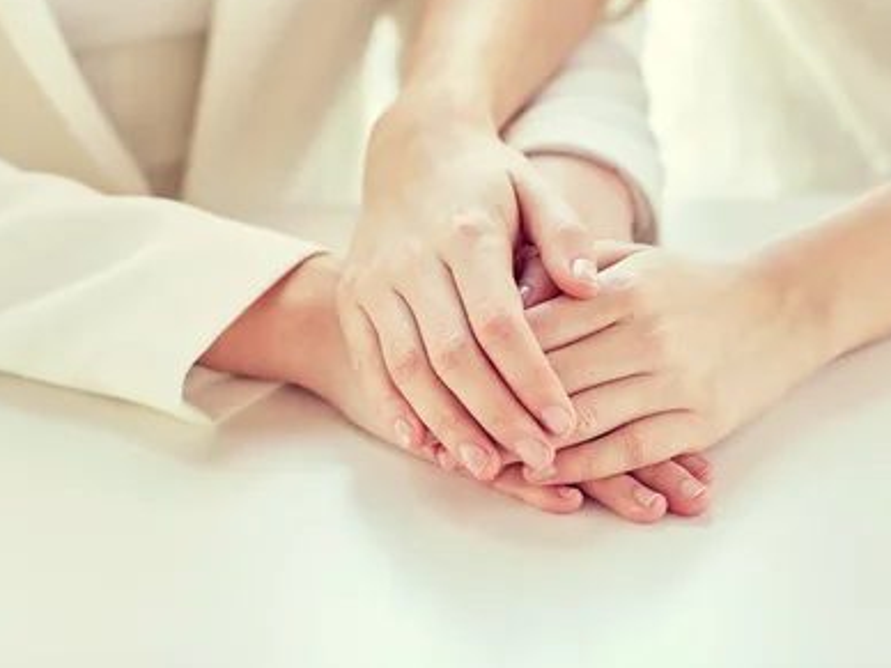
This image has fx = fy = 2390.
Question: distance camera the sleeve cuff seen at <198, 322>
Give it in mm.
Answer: about 1013 millimeters

